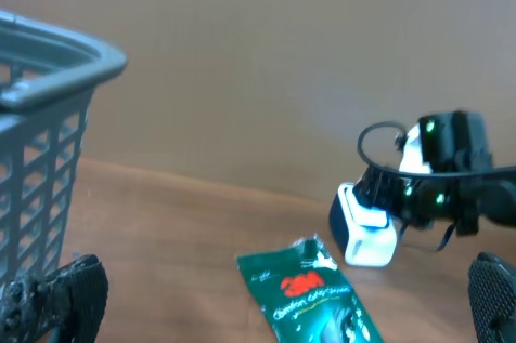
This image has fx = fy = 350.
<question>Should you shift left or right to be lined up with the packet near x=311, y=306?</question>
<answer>right</answer>
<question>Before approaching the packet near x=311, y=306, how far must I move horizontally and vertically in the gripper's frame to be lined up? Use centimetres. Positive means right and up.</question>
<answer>2.7, -28.6</answer>
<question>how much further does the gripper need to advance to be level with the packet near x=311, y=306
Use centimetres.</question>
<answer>22.7</answer>
